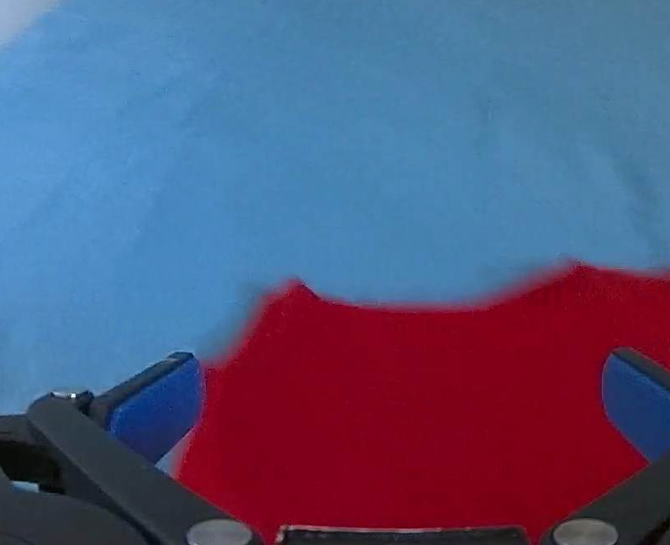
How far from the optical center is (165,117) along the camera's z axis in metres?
0.51

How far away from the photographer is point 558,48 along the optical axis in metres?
0.57

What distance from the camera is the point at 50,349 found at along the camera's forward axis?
338mm

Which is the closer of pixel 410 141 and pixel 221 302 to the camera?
pixel 221 302

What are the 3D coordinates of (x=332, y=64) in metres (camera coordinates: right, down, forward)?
(-0.005, -0.197, 0.567)

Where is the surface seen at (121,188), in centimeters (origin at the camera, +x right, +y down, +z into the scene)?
(-16.2, -6.0, 44.4)

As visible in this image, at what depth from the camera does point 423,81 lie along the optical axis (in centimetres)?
53.3

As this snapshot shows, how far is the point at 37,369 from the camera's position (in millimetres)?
328

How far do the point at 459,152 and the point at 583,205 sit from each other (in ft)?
0.34

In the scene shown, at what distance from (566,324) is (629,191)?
0.15 meters

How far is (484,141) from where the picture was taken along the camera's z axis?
457 mm

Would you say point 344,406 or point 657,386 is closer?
point 657,386

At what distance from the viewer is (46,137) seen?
0.50m

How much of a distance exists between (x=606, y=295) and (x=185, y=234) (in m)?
0.27

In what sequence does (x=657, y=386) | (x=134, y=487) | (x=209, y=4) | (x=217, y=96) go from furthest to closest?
(x=209, y=4)
(x=217, y=96)
(x=657, y=386)
(x=134, y=487)

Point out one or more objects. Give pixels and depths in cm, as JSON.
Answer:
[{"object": "blue bedsheet", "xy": [408, 105], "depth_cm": 50.3}, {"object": "small red garment", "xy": [432, 389], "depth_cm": 30.1}]

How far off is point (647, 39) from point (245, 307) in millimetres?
526

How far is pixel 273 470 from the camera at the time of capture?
0.908ft
